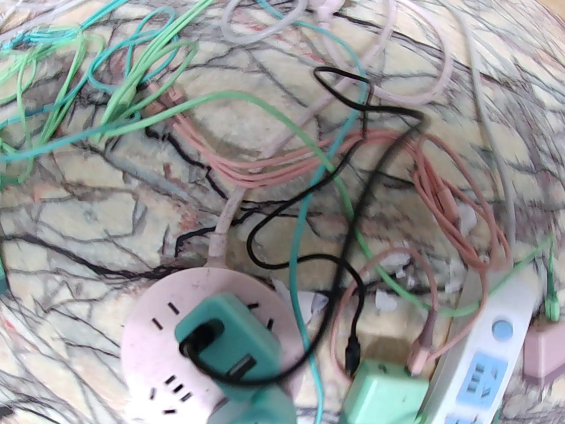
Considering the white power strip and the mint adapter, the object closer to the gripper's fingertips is the mint adapter.
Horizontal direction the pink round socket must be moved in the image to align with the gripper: right.
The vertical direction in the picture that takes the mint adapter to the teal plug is up.
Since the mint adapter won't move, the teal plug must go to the right in the image to meet it.
